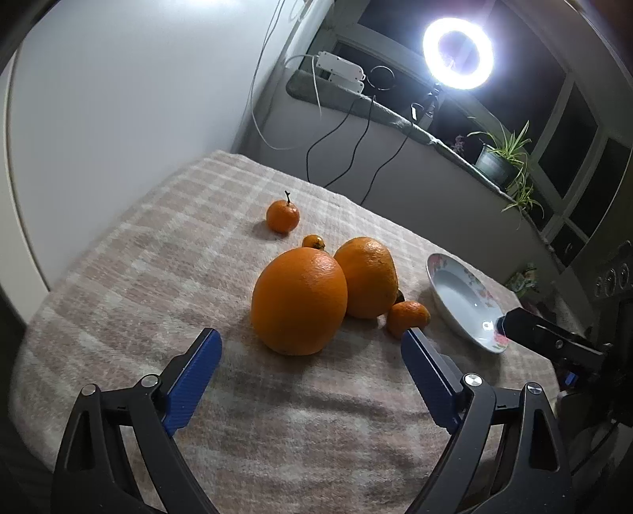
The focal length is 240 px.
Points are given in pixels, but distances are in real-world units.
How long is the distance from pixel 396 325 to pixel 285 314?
11.8cm

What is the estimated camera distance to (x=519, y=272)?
0.803m

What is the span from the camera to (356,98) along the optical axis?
508 mm

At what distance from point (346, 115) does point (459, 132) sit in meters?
1.044

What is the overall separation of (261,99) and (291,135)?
0.430 feet

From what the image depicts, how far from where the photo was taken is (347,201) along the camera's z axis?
41.3 centimetres

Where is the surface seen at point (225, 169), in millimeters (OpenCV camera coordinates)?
(-128, -139, 327)

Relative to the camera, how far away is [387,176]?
25.03 inches

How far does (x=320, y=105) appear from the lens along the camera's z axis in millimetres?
523

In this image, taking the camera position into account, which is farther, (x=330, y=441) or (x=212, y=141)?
(x=212, y=141)

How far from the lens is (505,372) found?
243 millimetres

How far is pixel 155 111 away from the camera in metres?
0.182

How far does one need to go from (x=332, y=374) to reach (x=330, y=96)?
610 millimetres

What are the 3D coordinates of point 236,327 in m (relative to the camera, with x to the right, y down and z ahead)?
(-0.053, 0.046, 0.162)

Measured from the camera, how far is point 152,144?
0.209 meters

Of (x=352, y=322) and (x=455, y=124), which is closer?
(x=352, y=322)

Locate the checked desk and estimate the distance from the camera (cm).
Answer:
(139, 277), 15.3 cm
